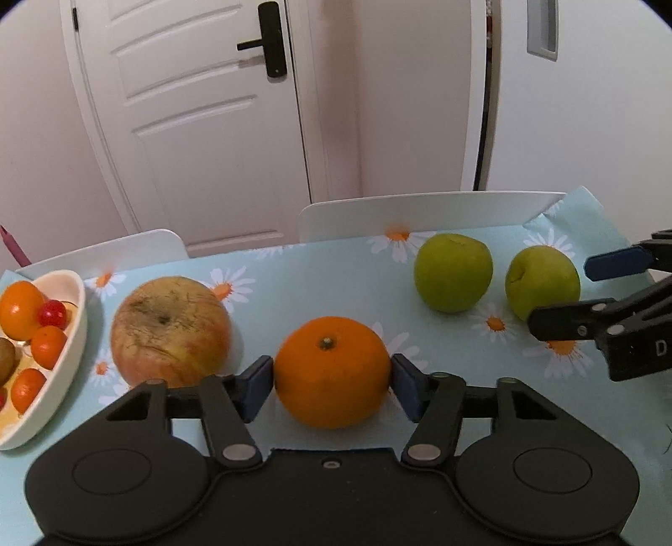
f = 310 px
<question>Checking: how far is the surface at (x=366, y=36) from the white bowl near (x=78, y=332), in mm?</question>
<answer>~798 millimetres</answer>
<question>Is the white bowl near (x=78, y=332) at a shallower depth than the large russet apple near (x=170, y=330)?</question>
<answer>nope</answer>
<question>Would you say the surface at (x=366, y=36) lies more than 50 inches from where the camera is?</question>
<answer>nope</answer>
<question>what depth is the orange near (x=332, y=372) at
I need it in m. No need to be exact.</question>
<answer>~0.12 metres</answer>
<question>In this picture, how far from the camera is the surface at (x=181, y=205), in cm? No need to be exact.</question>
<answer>~112 centimetres</answer>
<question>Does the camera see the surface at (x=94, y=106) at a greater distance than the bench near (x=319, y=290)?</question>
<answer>yep</answer>
